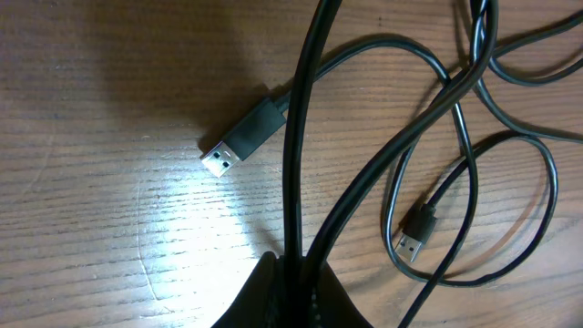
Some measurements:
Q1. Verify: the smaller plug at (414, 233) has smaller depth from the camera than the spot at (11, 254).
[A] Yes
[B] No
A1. [B] No

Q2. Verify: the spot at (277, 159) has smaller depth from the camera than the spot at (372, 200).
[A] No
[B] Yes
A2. [B] Yes

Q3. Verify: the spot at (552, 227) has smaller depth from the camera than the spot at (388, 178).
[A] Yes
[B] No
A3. [B] No

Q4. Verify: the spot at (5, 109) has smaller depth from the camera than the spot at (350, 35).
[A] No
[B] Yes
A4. [B] Yes

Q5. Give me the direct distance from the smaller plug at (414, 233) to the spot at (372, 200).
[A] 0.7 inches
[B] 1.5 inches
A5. [B] 1.5 inches

